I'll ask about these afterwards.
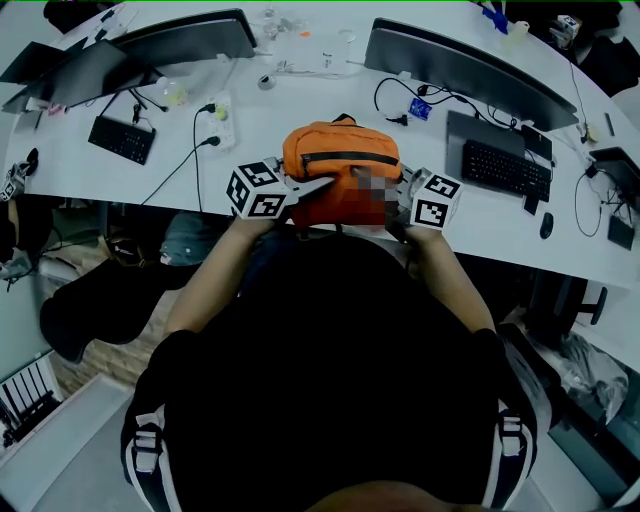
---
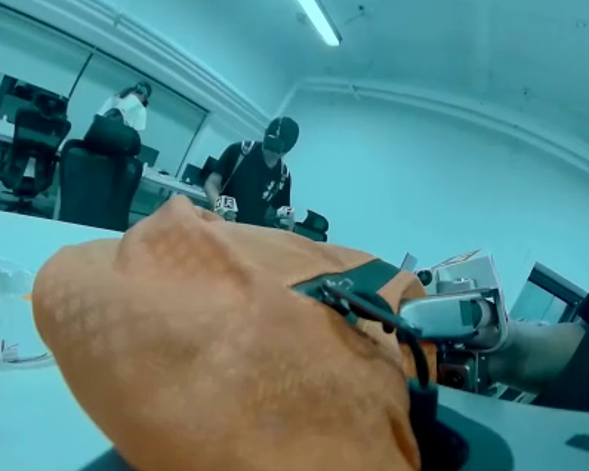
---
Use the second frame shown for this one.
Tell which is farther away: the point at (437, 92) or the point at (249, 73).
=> point at (249, 73)
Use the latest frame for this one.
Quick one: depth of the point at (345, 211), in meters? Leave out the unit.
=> 2.62
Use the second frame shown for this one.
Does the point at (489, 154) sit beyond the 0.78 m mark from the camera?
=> Yes.
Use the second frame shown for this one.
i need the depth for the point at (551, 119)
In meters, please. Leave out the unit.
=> 1.24
